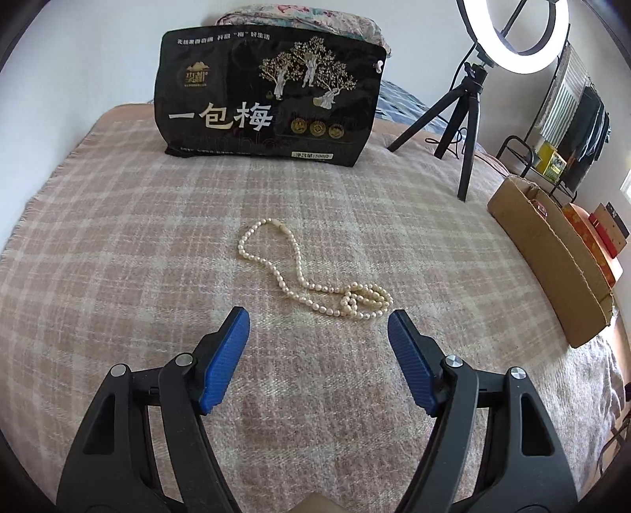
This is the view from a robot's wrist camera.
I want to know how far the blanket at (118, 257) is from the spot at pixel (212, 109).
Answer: The vector from the blanket at (118, 257) to the spot at pixel (212, 109) has a length of 16.5 cm.
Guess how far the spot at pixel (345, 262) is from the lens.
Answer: The camera is separated from the spot at pixel (345, 262) by 17.7 cm.
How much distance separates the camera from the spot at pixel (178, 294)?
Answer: Relative to the camera, the spot at pixel (178, 294) sits at a depth of 13.1 cm.
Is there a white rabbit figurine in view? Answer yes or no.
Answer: no
